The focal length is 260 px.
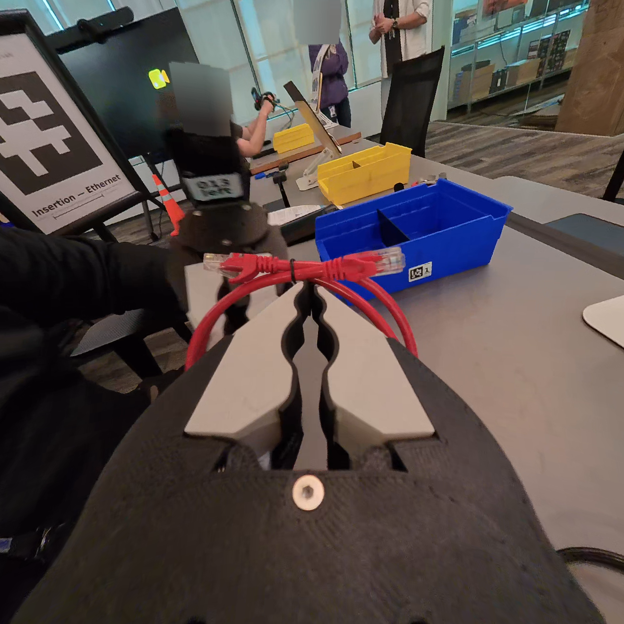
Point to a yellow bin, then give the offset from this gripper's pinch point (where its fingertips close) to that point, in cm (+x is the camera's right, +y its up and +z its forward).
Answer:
[364, 172], offset (17.1, 43.9, 69.8)

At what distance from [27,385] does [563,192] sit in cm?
95.8

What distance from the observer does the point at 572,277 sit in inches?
15.74

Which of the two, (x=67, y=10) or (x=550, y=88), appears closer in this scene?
(x=67, y=10)

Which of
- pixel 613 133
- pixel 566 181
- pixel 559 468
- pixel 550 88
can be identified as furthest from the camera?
pixel 550 88

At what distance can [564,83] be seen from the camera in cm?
392.4

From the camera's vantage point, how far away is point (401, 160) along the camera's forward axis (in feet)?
2.791

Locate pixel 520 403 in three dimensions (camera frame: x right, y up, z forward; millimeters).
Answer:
(229, -101, 288)

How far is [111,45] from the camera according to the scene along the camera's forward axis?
2.569 metres

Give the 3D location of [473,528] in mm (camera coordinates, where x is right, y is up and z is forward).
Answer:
(28, -37, 45)

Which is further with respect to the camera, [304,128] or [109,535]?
[304,128]

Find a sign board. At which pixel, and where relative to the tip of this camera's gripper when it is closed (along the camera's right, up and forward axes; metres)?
(50, 135), offset (-0.488, 0.315, 0.336)

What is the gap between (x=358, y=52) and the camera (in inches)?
158.88

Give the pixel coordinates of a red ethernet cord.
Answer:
(305, 268)

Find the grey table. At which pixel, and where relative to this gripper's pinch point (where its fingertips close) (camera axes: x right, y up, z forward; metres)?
[506, 388], offset (0.225, -0.104, 0.152)

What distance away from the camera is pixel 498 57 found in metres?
3.898

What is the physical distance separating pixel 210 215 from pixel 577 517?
1.283 feet

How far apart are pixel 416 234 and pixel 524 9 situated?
5654mm

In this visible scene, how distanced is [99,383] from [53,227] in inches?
58.69

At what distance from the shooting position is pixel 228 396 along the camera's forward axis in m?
0.073

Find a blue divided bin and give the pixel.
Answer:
[422, 236]

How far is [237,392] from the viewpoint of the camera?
7.4 cm
